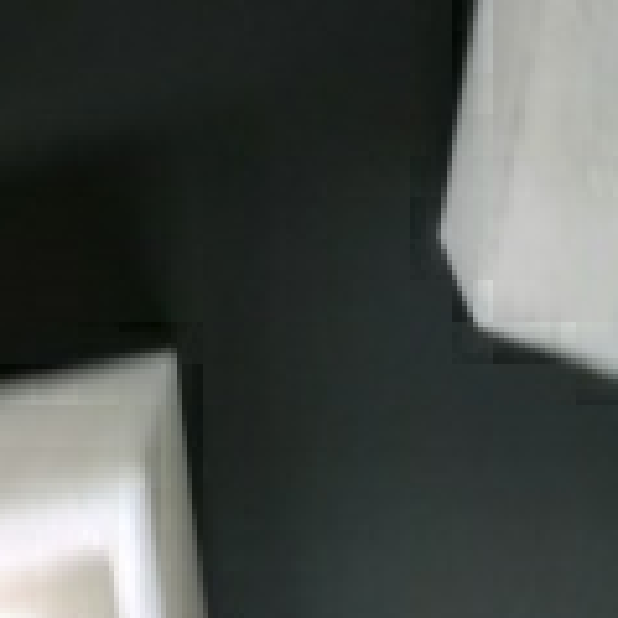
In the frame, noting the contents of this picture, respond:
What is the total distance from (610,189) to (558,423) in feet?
0.14

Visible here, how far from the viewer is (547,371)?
0.14m

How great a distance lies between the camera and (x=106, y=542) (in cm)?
11.2

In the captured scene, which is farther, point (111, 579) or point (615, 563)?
point (615, 563)

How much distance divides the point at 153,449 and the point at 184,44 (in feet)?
0.12

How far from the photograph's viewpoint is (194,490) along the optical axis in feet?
0.47

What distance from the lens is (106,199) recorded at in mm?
135

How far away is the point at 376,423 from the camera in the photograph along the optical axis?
0.462ft

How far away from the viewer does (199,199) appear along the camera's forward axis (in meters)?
0.14

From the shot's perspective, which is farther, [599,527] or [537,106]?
[599,527]

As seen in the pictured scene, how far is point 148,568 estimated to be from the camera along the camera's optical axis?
112 mm

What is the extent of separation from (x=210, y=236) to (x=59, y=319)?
27mm

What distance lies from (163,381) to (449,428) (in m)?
0.05

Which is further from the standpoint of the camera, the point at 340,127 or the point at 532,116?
the point at 340,127

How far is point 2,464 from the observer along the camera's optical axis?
0.398ft

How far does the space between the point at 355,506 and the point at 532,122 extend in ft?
0.18

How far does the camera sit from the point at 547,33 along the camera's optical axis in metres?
0.10

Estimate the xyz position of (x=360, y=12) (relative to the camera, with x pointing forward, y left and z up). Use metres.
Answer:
(0.132, -0.008, 0.026)

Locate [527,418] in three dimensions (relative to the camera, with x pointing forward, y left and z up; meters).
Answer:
(0.141, -0.037, -0.010)

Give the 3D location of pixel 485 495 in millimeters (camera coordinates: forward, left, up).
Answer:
(143, -30, -18)

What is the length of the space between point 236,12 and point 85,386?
4.3 cm
